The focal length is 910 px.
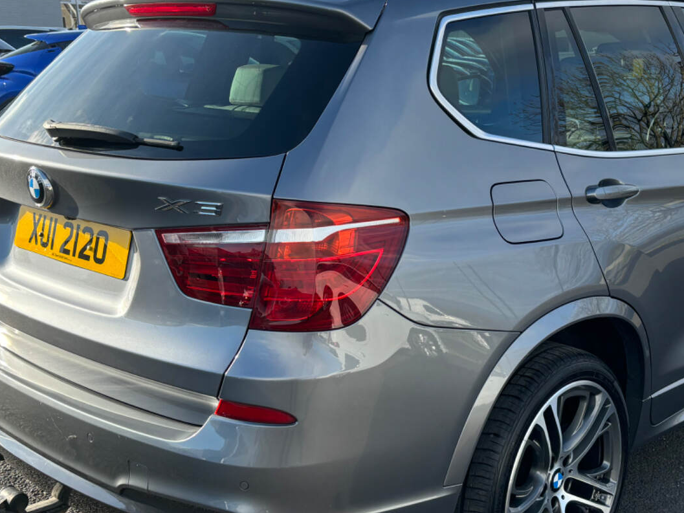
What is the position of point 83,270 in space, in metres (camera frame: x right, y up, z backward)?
(-0.64, -0.03, -2.36)

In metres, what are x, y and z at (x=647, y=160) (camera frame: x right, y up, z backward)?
(0.94, 0.30, -2.74)

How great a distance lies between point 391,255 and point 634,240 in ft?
3.05

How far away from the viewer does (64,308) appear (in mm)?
2377

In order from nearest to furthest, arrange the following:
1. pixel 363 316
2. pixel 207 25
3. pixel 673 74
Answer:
pixel 363 316 < pixel 207 25 < pixel 673 74

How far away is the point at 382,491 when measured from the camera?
2142mm

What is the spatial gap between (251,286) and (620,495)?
149 cm

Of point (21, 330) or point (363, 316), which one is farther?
point (21, 330)

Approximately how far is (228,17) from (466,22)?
63cm

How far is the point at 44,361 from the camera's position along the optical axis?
2426 mm

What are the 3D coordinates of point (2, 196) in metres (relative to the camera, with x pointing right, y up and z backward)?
(-0.95, 0.17, -2.67)

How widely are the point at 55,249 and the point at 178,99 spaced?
51 centimetres

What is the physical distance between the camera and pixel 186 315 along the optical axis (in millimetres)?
2102

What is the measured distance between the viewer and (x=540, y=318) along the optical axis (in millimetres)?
2343

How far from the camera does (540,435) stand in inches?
98.1

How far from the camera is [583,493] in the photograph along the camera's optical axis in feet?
8.94

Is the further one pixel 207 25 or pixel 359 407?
pixel 207 25

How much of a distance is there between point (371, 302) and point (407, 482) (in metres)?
0.46

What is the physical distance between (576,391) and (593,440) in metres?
0.22

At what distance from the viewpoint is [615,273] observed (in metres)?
2.56

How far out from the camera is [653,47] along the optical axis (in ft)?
9.80

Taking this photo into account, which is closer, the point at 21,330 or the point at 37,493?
the point at 21,330

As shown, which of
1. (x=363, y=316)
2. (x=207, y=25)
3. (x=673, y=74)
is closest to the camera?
(x=363, y=316)
